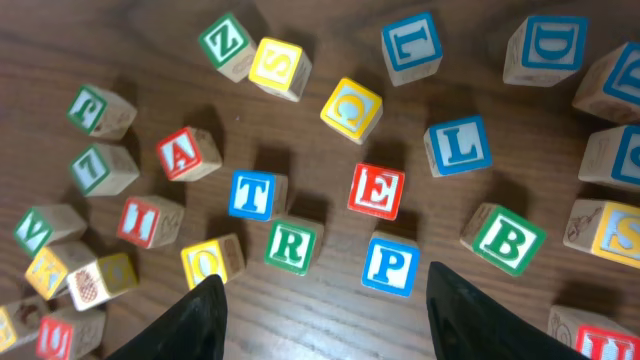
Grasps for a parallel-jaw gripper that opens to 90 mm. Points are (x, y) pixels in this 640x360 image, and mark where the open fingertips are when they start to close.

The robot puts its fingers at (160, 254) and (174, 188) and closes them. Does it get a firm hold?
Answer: Yes

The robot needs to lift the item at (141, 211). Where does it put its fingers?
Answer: [[151, 255], [173, 184]]

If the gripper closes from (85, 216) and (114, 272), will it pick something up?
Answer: No

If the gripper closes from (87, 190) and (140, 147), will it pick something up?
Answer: Yes

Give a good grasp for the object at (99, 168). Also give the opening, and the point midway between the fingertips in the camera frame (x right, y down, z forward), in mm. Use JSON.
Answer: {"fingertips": [[99, 209], [141, 142]], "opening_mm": 68, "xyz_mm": [-161, -2, 264]}

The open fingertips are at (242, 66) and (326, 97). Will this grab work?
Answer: No

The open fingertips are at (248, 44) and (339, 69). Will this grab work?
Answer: No

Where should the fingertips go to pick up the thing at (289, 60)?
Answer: [[268, 112], [291, 35]]

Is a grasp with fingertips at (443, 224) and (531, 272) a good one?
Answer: Yes

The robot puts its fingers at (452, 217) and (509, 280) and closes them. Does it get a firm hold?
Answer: Yes

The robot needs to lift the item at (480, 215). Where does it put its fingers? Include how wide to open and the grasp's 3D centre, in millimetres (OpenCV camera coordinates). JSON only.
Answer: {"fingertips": [[455, 211], [534, 259]], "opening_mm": 54, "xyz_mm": [112, 36, 204]}

